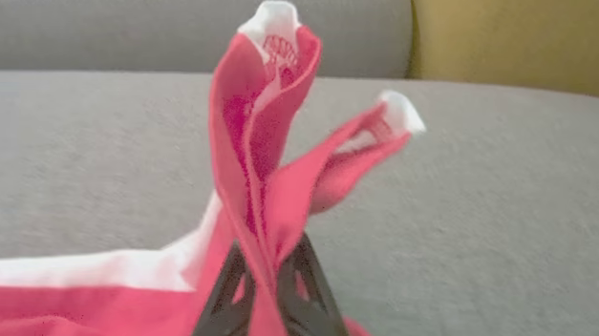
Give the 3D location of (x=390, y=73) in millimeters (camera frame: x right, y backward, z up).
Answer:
(98, -529, 103)

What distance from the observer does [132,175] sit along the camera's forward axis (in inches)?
9.38

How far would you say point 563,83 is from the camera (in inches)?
18.53

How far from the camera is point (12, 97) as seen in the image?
276 millimetres

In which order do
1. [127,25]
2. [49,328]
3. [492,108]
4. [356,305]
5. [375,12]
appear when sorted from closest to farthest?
[49,328] < [356,305] < [492,108] < [127,25] < [375,12]

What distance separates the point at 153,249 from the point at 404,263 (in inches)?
4.62

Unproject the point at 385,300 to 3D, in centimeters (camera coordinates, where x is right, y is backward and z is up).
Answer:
(3.8, -20.8, -5.9)

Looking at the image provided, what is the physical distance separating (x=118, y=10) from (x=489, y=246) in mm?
382

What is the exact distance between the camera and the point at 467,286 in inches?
8.65

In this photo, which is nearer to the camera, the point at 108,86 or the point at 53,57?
the point at 108,86

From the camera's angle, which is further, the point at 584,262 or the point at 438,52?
the point at 438,52

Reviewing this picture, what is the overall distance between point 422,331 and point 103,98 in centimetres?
22.2

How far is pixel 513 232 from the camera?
0.246 meters

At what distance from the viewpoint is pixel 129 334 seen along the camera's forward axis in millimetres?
159

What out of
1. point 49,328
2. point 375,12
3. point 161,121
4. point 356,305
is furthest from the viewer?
point 375,12

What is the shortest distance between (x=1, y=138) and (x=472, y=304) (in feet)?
0.838

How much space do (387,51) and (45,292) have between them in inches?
17.09

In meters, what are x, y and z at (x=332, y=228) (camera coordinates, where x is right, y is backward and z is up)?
(0.016, -0.231, -0.030)

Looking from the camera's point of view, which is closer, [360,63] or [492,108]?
[492,108]

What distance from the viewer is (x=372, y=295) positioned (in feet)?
0.687

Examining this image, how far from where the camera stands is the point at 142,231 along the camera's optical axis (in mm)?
214

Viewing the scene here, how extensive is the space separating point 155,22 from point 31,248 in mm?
305

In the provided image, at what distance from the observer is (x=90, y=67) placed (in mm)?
460
